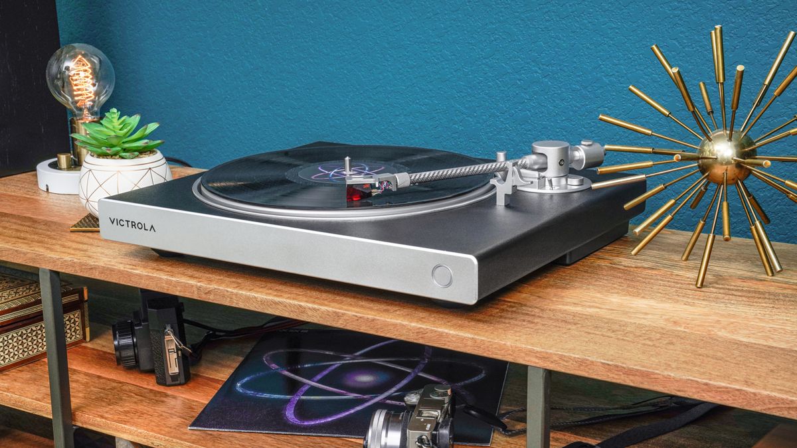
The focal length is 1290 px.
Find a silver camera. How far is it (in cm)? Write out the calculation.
Position in the image: (415, 421)
Edge pixels: (362, 441), (453, 407)
Size in the image = √((453 - 362)² + (441 - 407)²) = 97 px
True size ≈ 8.8 cm
Depth = focal length × true size / size in the image = 1290 × 8.8 / 97 = 117.0 cm
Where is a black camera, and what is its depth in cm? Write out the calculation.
Position in the image: (155, 340)
Edge pixels: (142, 291), (167, 385)
Size in the image = √((167 - 142)² + (385 - 291)²) = 97 px
True size ≈ 10.5 cm
Depth = focal length × true size / size in the image = 1290 × 10.5 / 97 = 139.6 cm
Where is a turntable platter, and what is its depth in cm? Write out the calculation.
Position in the image: (328, 185)
Edge pixels: (194, 187), (489, 178)
Size in the image = √((489 - 194)² + (187 - 178)²) = 295 px
True size ≈ 28.9 cm
Depth = focal length × true size / size in the image = 1290 × 28.9 / 295 = 126.4 cm
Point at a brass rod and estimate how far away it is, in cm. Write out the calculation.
Position in the image: (640, 129)
Edge pixels: (598, 115), (699, 148)
Size in the image = √((699 - 598)² + (148 - 115)²) = 106 px
True size ≈ 10.0 cm
Depth = focal length × true size / size in the image = 1290 × 10.0 / 106 = 121.7 cm
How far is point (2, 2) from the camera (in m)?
1.71
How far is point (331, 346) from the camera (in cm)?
150.0
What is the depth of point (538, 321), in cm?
110.0
